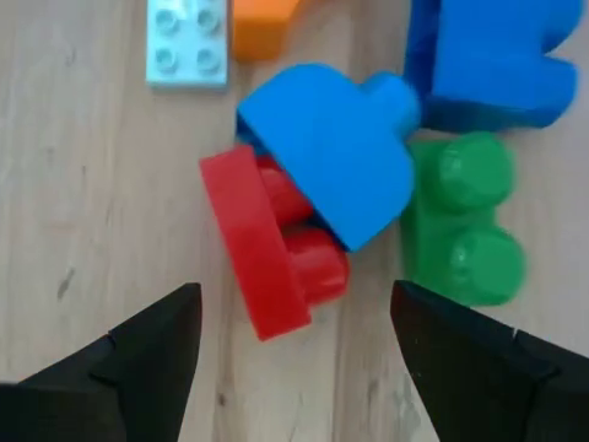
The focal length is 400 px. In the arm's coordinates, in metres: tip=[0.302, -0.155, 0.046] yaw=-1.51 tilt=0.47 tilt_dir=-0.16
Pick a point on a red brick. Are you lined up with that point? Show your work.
Red brick: at (273, 251)
Where the gripper would land: (282, 290)
Gap right in the picture ~ -0.003 m
Gap up in the picture ~ 0.013 m
Picture right, in the arm's axes = (cos(yaw), sin(yaw)) = (cos(-1.51), sin(-1.51)) = (0.061, -0.998)
Picture up, in the arm's axes = (-sin(yaw), cos(yaw)) = (0.998, 0.061)
Move = gap right * picture right + gap up * picture up = -0.003 * (0.061, -0.998) + 0.013 * (0.998, 0.061) = (0.013, 0.004) m
Target = tip + move = (0.302, -0.155) + (0.013, 0.004) = (0.315, -0.151) m
Distance to move = sqrt(0.013**2 + 0.004**2) = 0.014 m
Lined up (within 0.02 m)? 0.014 < 0.02, so yes
